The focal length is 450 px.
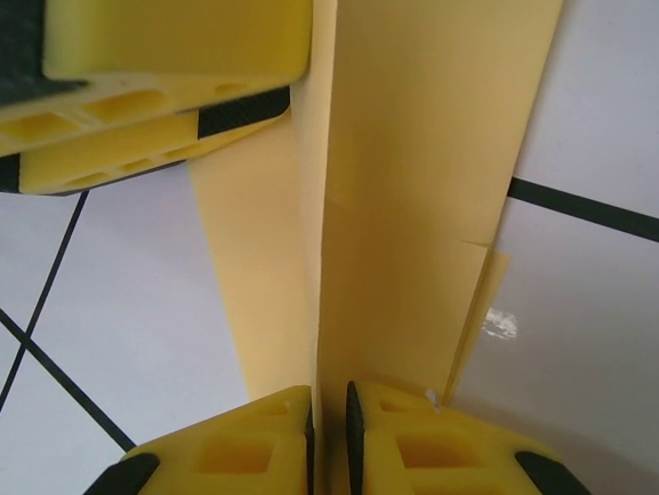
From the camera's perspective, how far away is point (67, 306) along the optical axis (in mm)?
149

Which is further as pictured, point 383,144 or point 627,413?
point 383,144

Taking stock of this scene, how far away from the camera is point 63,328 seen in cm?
14.9

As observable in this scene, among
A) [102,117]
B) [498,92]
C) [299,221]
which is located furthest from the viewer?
[299,221]

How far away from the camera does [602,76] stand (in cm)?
8.5

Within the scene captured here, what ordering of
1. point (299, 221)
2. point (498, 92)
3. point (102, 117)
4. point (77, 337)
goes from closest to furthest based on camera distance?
point (102, 117), point (498, 92), point (299, 221), point (77, 337)

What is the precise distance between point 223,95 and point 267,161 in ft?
0.158

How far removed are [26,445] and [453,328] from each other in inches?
5.73

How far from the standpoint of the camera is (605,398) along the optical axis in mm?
77

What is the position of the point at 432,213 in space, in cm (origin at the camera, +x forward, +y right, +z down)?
(9.4, 2.1, -0.7)

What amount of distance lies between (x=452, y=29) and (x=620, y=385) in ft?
0.249

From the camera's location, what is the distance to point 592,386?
0.255 feet

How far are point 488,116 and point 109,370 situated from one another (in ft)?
0.411

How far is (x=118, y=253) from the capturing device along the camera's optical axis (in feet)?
0.465

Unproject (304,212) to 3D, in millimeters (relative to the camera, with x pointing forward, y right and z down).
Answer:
(110, -6, -9)

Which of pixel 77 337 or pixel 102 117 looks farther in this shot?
pixel 77 337

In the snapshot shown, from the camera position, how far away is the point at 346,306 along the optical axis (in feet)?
0.322

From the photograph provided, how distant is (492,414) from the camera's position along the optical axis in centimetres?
8.4

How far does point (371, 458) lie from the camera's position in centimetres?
6.4

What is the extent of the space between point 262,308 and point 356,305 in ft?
0.090

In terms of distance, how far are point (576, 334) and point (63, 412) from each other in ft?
0.482

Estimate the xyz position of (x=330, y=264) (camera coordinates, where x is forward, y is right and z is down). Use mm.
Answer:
(100, 0, 4)

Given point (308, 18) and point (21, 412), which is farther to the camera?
point (21, 412)
